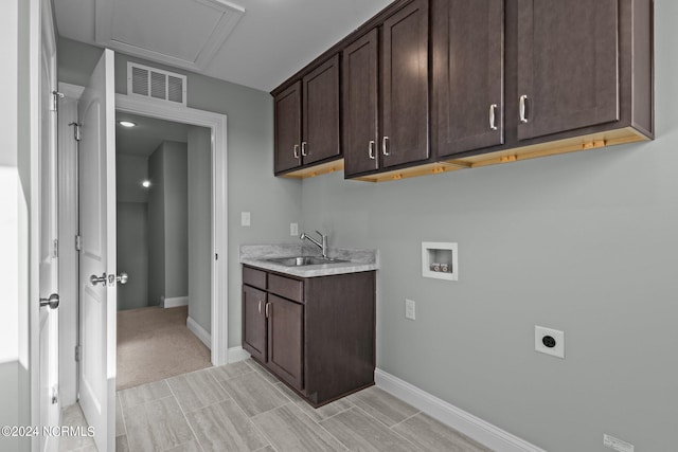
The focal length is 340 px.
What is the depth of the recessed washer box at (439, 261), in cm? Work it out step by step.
Endpoints: (439, 242), (439, 279)
Actual span ≈ 22.5 cm
Span in pixels = 279 − 242 = 37 px
Depth = focal length × actual span / span in pixels = 340 × 22.5 / 37 = 206.8 cm
